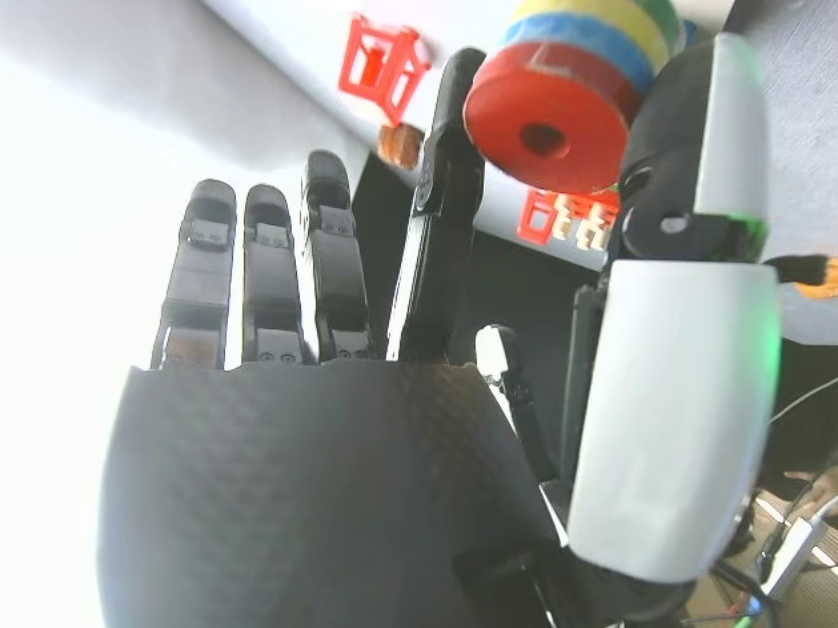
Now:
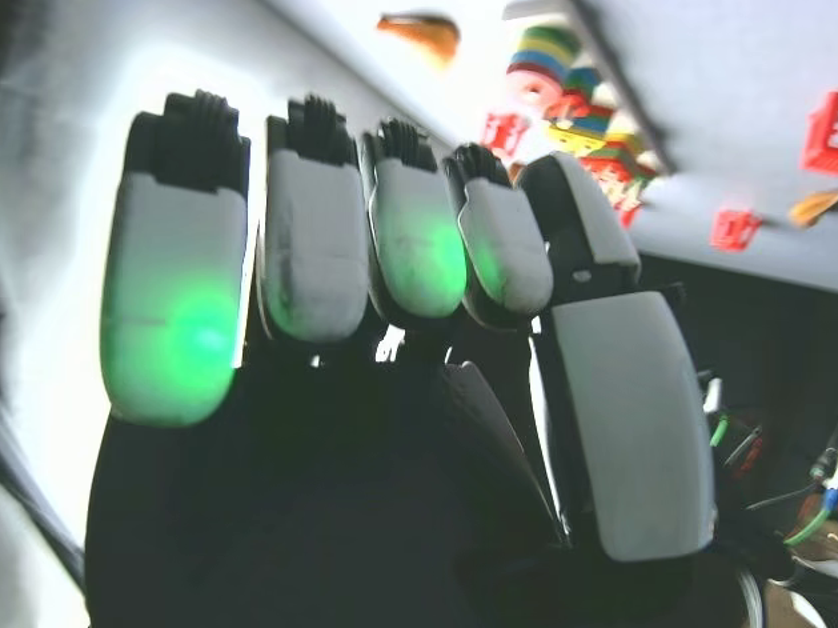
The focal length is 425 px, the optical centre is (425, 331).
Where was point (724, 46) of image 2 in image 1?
out of view
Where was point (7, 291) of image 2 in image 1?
out of view
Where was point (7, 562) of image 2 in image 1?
out of view
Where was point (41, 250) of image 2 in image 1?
out of view
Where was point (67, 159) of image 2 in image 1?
out of view
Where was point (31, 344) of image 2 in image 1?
out of view
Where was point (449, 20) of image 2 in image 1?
out of view
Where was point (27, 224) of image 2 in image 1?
out of view
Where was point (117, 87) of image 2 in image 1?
out of view
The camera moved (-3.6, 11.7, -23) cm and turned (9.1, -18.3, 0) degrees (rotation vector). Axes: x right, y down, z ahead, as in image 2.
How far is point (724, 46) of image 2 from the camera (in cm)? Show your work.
In image 1: out of view, so can't triangulate
Depth by eye ≈ 25.5 cm
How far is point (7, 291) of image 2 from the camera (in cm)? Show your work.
In image 1: out of view, so can't triangulate
Depth by eye ≈ 31.1 cm
